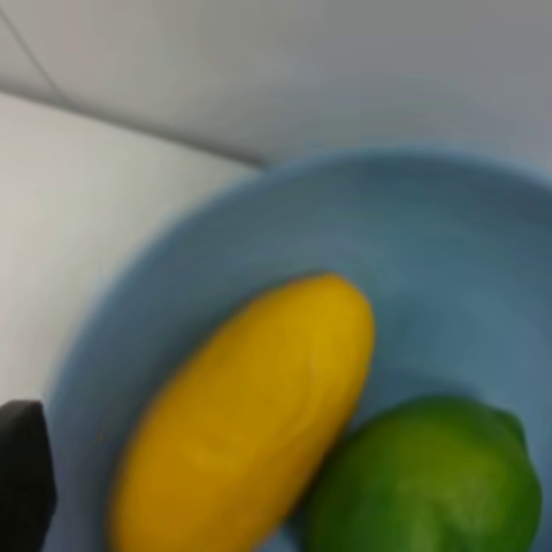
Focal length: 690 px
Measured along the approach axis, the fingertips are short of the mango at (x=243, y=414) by 3 in.
